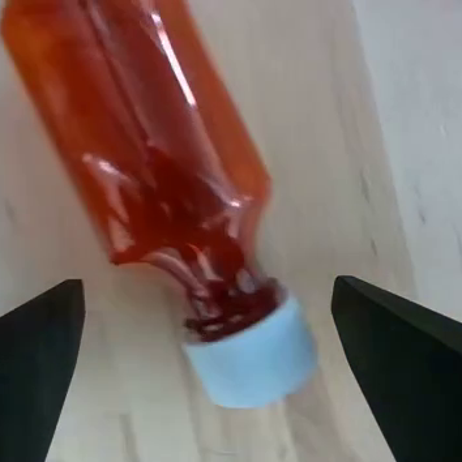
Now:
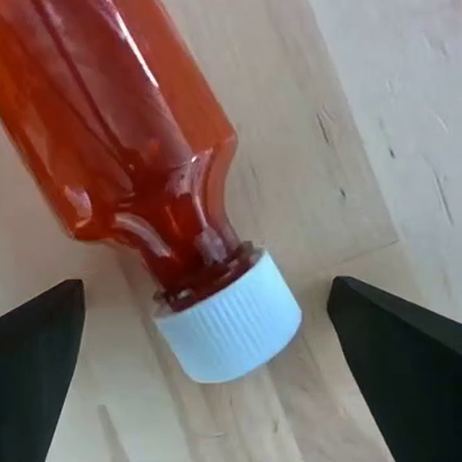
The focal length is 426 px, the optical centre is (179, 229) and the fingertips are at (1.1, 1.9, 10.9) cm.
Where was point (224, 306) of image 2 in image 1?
[249, 343]
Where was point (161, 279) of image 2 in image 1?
[192, 309]
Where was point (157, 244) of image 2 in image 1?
[190, 277]
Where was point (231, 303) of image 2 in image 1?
[256, 341]
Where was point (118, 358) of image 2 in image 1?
[145, 371]
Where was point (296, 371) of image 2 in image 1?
[309, 404]
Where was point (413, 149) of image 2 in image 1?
[442, 216]
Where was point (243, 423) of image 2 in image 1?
[254, 445]
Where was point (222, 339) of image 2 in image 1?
[244, 371]
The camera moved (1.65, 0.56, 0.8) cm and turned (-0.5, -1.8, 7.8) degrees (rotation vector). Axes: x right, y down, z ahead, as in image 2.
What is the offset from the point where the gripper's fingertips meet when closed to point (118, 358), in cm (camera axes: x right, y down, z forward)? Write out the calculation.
In image 1: (145, 371)
Lens distortion: small
Without the rotation = (145, 371) rotated by (0.5, 1.8, -7.8) degrees = (178, 369)
Parallax in x = 178 - 118 = 60 px
Pixels from centre = 178 - 179 = -1 px
Depth = (focal length * move right - pixels from centre * move ahead) / parallax = (426 * 1.65 - (-1) * 0.8) / 60 = (702.9 - (-0.8)) / 60 = 703.7 / 60 = 11.7 cm
Right of the camera = (x - centre x) * depth / focal length = (118 - 179) * 11.7 / 426 = -1.7 cm
Down from the camera = (y - centre y) * depth / focal length = (358 - 229) * 11.7 / 426 = 3.5 cm
Offset = (right, down, depth) - fingertips = (-1.7, 3.5, 11.7) - (1.1, 1.9, 10.9) = (-2.8, 1.6, 0.8) cm
Between the fingers? no
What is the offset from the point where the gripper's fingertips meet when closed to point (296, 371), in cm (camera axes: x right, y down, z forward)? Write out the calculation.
In image 1: (309, 404)
Lens distortion: small
Without the rotation = (309, 404) rotated by (0.5, 1.8, -7.8) degrees = (346, 381)
Parallax in x = 346 - 296 = 50 px
Pixels from centre = 346 - 179 = 167 px
Depth = (focal length * move right - pixels from centre * move ahead) / parallax = (426 * 1.65 - 167 * 0.8) / 50 = (702.9 - 133.6) / 50 = 569.3 / 50 = 11.4 cm
Right of the camera = (x - centre x) * depth / focal length = (296 - 179) * 11.4 / 426 = 3.1 cm
Down from the camera = (y - centre y) * depth / focal length = (371 - 229) * 11.4 / 426 = 3.8 cm
Offset = (right, down, depth) - fingertips = (3.1, 3.8, 11.4) - (1.1, 1.9, 10.9) = (2.0, 1.9, 0.5) cm
Between the fingers? no
